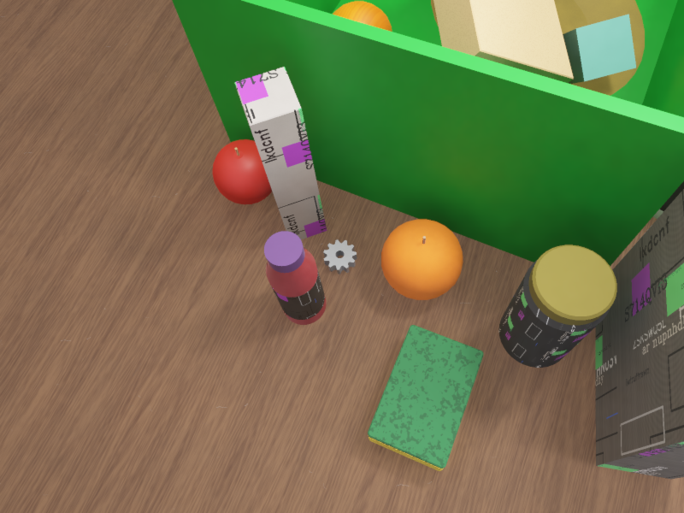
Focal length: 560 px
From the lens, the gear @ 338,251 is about 556 millimetres away.
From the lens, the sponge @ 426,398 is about 468 millimetres away.
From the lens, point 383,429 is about 460 millimetres away.
